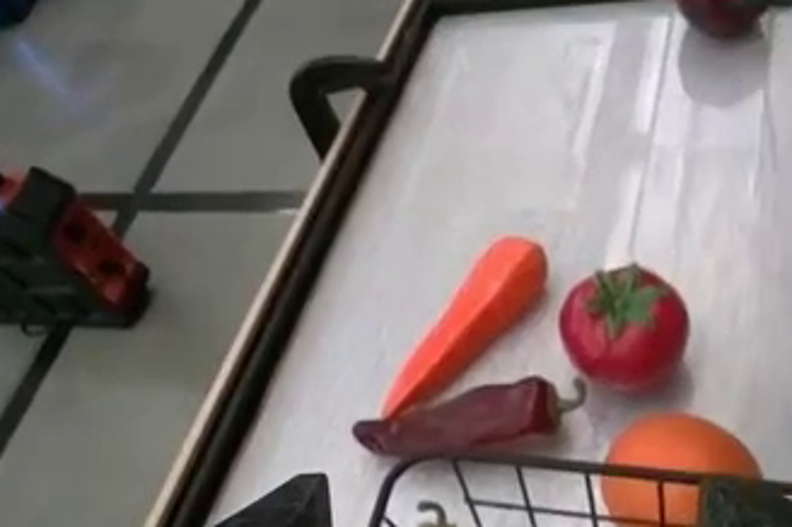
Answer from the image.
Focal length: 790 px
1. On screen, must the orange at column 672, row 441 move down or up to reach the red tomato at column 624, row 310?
up
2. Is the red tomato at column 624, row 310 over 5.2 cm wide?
yes
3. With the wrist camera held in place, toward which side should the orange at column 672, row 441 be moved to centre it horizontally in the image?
left
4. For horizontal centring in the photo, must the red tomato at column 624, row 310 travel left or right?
left
